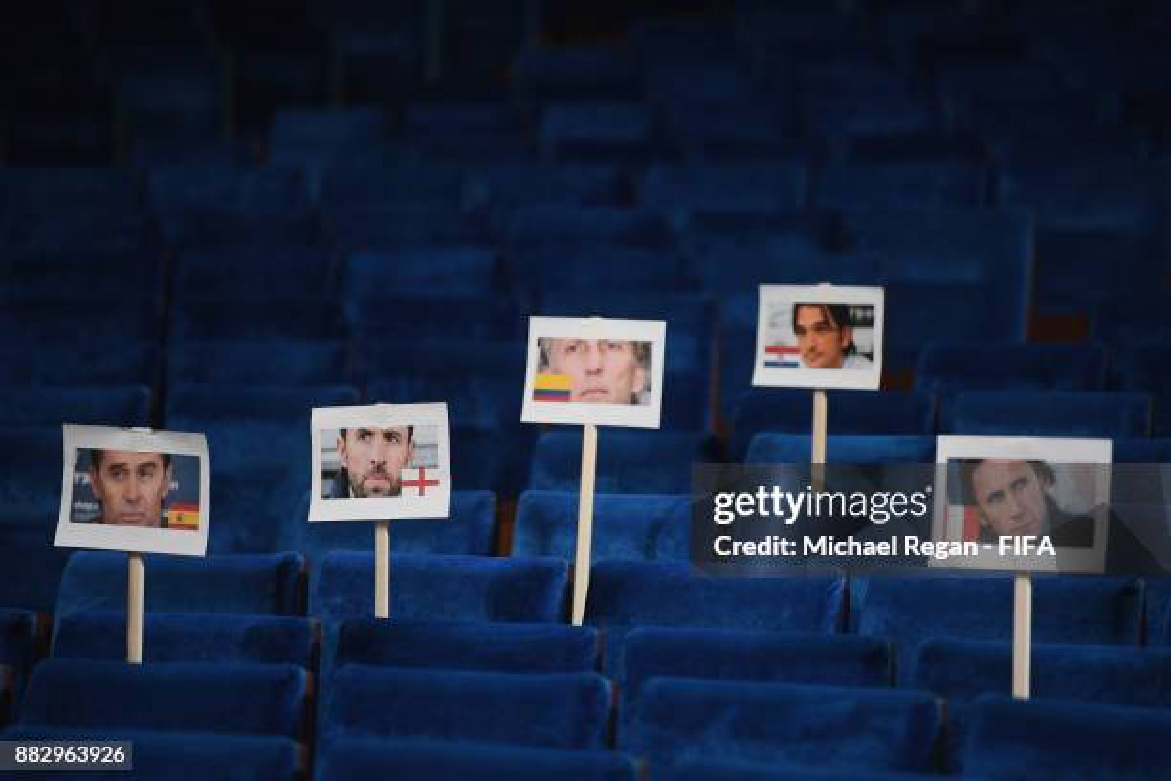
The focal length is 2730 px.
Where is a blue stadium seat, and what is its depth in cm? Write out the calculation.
Pixel: (785, 724)
Edge pixels: (636, 716), (938, 732)
Span in pixels = √((938 − 636)² + (732 − 716)²) = 302 px
Actual span ≈ 53.9 cm
Distance from the camera = focal length × actual span / span in pixels = 2730 × 53.9 / 302 = 487.2 cm
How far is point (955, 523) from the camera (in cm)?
499.0
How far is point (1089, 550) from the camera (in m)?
4.940
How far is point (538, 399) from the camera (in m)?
5.631
